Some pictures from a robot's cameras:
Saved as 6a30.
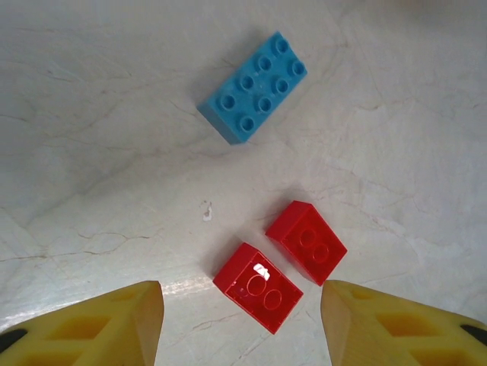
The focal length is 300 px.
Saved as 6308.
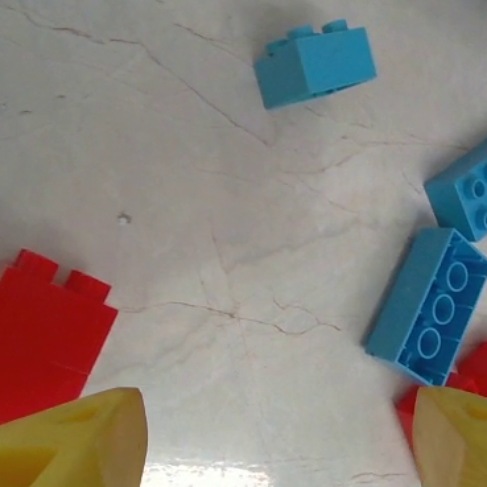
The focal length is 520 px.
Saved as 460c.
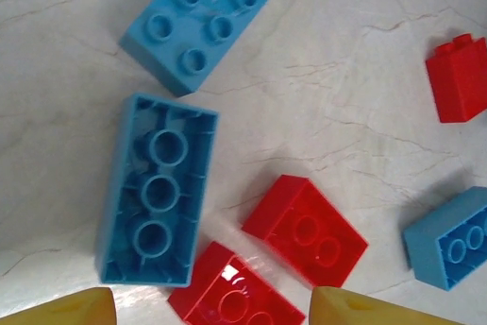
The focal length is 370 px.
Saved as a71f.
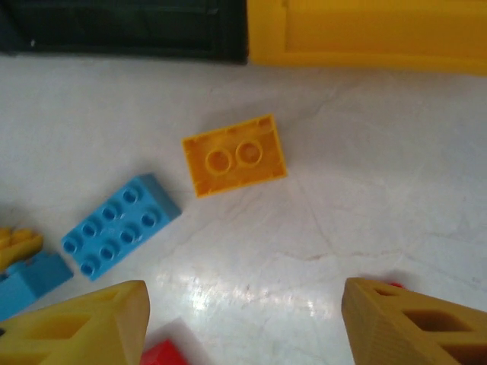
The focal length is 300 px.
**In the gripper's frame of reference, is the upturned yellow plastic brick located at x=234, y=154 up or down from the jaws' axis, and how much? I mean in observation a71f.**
1.9 cm up

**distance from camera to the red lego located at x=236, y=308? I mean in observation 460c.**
approx. 14.4 cm

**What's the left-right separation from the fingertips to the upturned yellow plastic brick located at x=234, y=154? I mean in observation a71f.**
0.4 cm to the left

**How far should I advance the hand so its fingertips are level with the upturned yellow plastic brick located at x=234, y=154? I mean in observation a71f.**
approx. 7.4 cm

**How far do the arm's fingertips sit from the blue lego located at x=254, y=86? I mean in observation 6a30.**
approx. 11.9 cm

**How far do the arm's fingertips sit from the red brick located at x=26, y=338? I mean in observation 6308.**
approx. 7.6 cm

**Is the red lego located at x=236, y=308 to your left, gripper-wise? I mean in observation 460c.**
no

